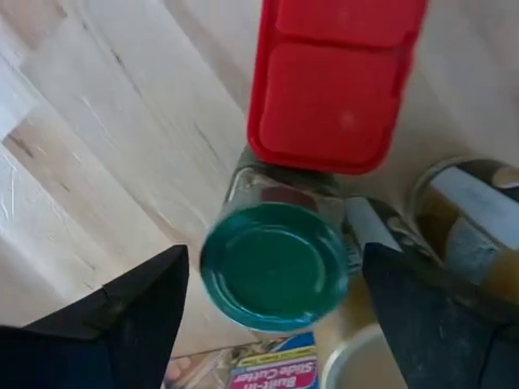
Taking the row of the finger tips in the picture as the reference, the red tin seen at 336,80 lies above it.
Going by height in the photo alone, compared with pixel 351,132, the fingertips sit lower.
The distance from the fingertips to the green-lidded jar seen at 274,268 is 1.2 cm.
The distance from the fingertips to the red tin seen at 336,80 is 5.8 cm.
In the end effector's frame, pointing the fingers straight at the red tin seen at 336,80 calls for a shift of 1.8 cm right and 5.2 cm up.
